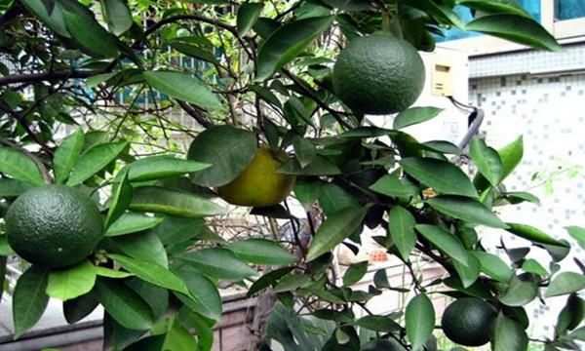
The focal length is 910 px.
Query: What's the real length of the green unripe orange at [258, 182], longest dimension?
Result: The physical length of the green unripe orange at [258, 182] comes to roughly 6.6 centimeters.
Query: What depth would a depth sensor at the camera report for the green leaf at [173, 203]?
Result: The camera is separated from the green leaf at [173, 203] by 69.2 centimeters.
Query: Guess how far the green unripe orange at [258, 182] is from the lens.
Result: The camera depth at the green unripe orange at [258, 182] is 81.9 centimeters.
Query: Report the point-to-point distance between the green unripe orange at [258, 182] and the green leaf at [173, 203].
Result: As the crow flies, the green unripe orange at [258, 182] to the green leaf at [173, 203] is 14.1 centimeters.
